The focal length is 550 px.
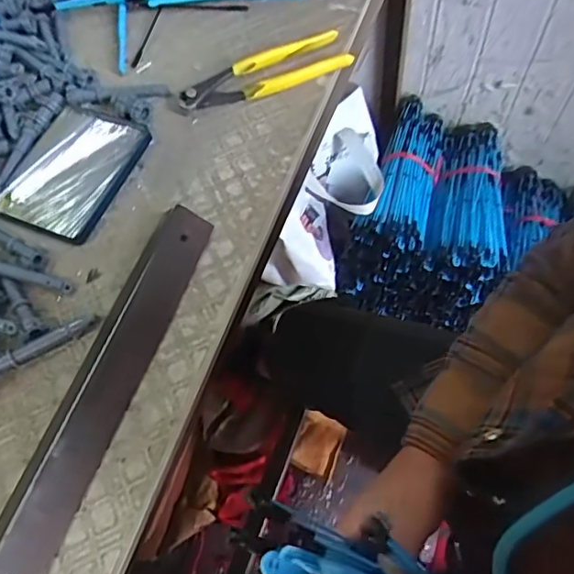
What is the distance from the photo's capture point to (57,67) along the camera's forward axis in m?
0.55

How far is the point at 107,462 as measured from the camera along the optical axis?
0.38 meters

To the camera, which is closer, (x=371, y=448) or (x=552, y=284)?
(x=552, y=284)

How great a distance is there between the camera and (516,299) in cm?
42.0

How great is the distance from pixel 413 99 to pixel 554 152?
0.850 ft

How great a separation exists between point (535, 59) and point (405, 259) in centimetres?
34.6

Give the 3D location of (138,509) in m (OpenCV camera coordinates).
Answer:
(-0.098, 0.148, 0.368)

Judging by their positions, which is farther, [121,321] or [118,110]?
[118,110]

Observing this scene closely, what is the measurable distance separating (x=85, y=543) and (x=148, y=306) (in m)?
0.17

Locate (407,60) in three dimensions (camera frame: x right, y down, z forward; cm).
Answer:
(19.9, -37.4, 90.8)

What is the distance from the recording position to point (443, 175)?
2.983 feet

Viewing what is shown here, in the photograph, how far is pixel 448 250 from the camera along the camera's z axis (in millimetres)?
826

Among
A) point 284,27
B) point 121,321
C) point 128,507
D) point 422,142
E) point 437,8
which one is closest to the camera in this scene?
point 128,507

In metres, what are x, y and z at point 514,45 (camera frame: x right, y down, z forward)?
(0.330, -0.350, 0.797)

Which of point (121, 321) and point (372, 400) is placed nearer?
point (121, 321)

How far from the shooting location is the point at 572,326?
0.997ft

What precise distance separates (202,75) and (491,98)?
565 mm

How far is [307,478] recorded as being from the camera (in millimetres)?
1069

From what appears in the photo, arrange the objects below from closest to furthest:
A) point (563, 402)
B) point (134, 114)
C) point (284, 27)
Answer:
1. point (563, 402)
2. point (134, 114)
3. point (284, 27)

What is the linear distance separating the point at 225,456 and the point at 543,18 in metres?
0.88

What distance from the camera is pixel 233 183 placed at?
1.560ft

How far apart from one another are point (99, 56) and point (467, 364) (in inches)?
17.75

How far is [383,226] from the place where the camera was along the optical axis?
837 millimetres
